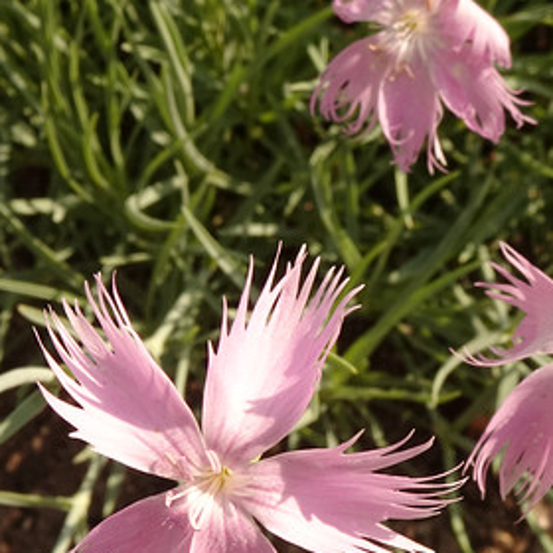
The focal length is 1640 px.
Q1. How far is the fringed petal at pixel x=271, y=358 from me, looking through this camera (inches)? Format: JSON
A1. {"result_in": 5.5}

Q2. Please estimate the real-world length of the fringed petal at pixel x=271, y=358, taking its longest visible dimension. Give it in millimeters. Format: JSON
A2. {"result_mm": 19}

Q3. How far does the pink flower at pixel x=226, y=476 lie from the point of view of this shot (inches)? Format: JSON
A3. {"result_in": 5.5}

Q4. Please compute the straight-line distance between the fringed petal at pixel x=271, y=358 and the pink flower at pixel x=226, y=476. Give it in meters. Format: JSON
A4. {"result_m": 0.011}

